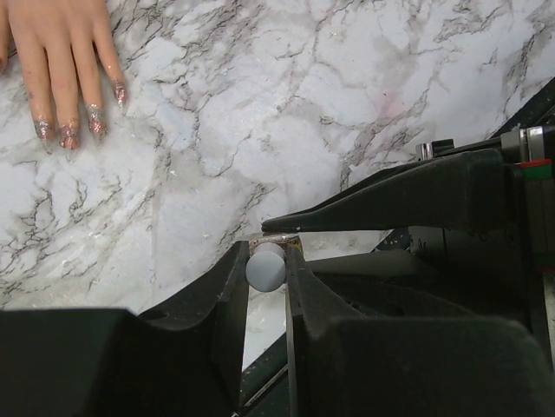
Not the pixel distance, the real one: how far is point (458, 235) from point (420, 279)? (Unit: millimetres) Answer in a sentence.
Measured point to point, point (458, 235) and point (420, 279) are 22 millimetres apart.
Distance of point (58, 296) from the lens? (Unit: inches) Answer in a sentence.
The depth of point (58, 296) is 10.9 inches.
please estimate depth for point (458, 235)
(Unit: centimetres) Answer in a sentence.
Seen from the camera, point (458, 235) lies at a depth of 12.6 centimetres.
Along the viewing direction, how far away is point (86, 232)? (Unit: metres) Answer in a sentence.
In this image, the depth of point (86, 232) is roughly 0.281 metres.
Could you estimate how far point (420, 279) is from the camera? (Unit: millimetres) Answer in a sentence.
Along the camera's viewing axis, point (420, 279) is 128 millimetres out.
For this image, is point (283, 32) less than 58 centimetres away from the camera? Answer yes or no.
yes
